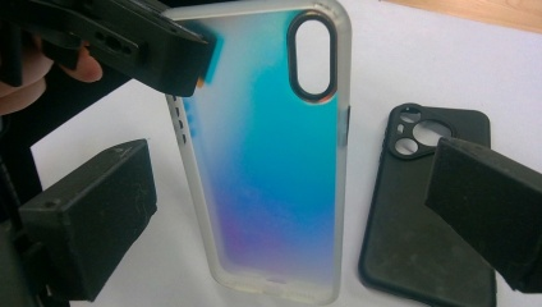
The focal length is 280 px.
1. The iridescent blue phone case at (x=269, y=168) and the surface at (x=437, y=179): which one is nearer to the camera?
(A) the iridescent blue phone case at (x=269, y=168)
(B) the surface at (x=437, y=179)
B
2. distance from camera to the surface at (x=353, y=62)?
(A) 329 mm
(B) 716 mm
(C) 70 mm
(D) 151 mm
A
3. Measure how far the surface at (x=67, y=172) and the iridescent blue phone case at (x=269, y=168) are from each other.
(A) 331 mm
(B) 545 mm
A
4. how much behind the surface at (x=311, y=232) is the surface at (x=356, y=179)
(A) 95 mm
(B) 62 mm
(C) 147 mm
A
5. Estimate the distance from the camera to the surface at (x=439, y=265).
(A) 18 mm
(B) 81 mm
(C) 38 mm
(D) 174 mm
D
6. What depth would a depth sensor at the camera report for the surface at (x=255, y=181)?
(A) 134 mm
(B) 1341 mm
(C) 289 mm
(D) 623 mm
A
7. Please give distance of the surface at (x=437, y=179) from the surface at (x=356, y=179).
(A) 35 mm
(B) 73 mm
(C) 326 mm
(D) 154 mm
D
